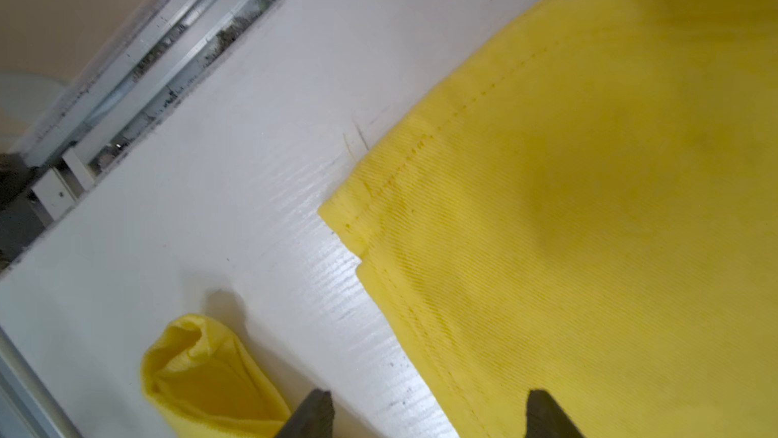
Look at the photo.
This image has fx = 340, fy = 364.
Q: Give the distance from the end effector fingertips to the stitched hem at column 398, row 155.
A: 8.0 cm.
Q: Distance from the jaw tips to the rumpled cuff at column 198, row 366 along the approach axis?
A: 4.2 cm.
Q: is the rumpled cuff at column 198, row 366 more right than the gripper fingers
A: No.
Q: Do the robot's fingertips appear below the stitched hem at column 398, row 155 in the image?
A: Yes.
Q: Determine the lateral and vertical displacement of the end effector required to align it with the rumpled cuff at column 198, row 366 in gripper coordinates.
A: Left: 10.1 cm and down: 3.3 cm.
